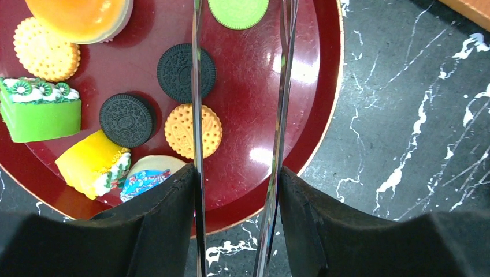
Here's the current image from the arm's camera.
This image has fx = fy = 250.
Is the gripper's horizontal pixel coordinate smaller or larger than the green cake slice at pixel (x=40, y=112)'s, when x is measured from the right edge of the camera image?
A: larger
B: smaller
Answer: B
If the image were rotated 90 degrees counterclockwise, would the orange biscuit at pixel (x=182, y=131) be below or above the green cake slice at pixel (x=40, y=112)?
A: below
B: above
Answer: B
In a y-up frame laid over the photo, is the y component of the offset vector from the green cake slice at pixel (x=40, y=112) toward the yellow cake at pixel (x=92, y=163) positive or negative?
A: negative
B: positive
Answer: A
To measure how far the yellow cake at pixel (x=92, y=163) is from the gripper, holding the tape's zero end at the yellow cake at pixel (x=92, y=163), which way would the tape run as seen from the camera, right or left?
A: left
B: right
Answer: B
